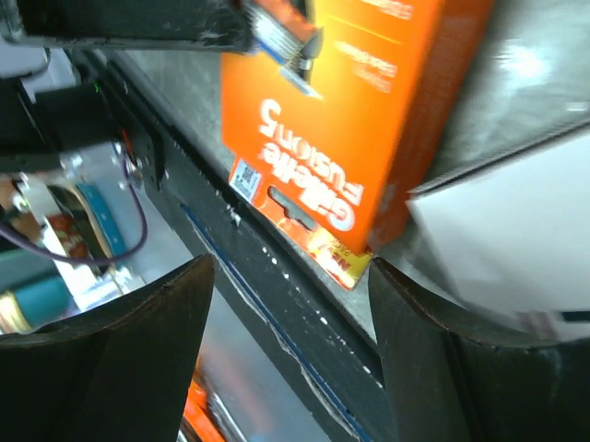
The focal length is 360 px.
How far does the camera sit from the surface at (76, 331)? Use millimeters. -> 73
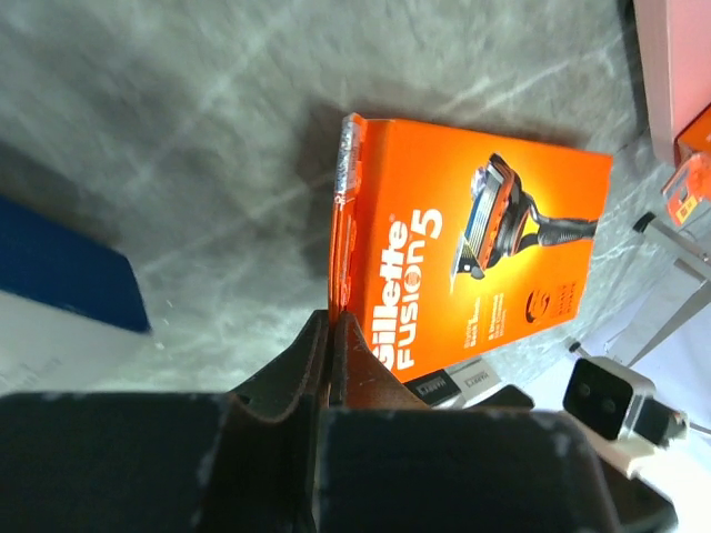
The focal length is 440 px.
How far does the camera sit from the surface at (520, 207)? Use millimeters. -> 198
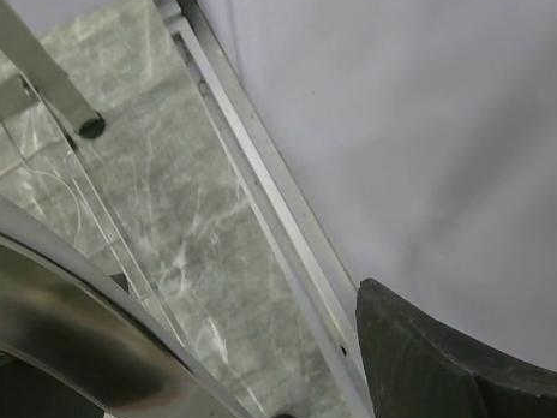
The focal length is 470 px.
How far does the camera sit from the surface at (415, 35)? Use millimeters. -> 146
